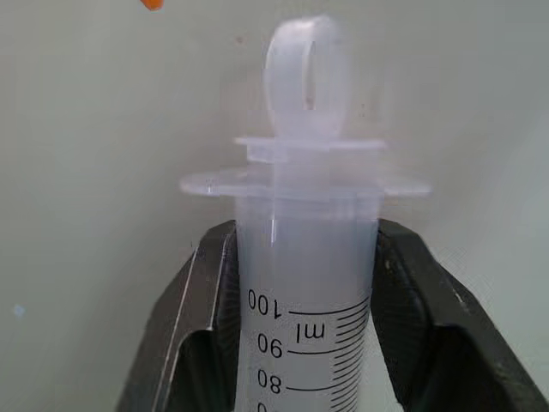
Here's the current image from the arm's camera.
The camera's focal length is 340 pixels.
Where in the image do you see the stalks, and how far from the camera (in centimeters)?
I'd need a view that shows the stalks, and this one doesn't.
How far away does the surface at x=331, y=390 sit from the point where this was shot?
8.4 centimeters.
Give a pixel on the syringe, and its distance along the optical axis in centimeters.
x=305, y=284, 7.6 centimeters
